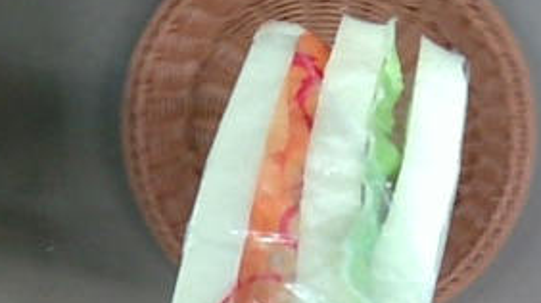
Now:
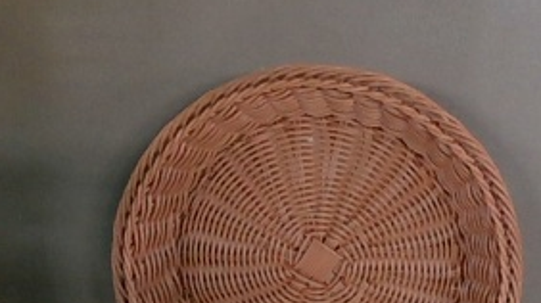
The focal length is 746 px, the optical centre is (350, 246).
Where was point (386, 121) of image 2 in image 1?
[423, 1]
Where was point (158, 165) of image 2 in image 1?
[186, 4]
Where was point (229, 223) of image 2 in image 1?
hidden
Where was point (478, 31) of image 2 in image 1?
out of view
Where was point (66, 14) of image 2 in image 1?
out of view
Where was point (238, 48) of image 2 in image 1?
out of view
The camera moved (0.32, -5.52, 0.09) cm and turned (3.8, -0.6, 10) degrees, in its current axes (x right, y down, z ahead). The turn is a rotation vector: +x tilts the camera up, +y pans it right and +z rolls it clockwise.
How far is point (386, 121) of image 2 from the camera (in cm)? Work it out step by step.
Match in image 1: (423, 1)
Lens distortion: small
With the camera's turn undone = (423, 1) rotated by (-3.8, 0.6, -10) degrees = (391, 45)
Disparity in y = 45 − 121 = -76 px
Pixels from centre = 45 − 246 = -201 px
Depth = (focal length × move down − pixels from centre × move ahead) / disparity = (746 × (-5.52) − (-201) × 0.09) / (-76) = (-4117.92 − (-18.09)) / (-76) = -4099.83 / (-76) = 53.9 cm
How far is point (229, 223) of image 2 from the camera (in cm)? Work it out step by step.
Match in image 1: hidden, so can't triangulate
Depth ≈ 56.7 cm
